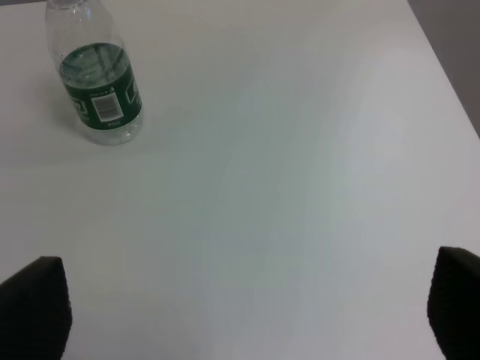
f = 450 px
The Euclidean distance from the gripper fingertips to the bottle at (97, 83) is 30.3 cm.
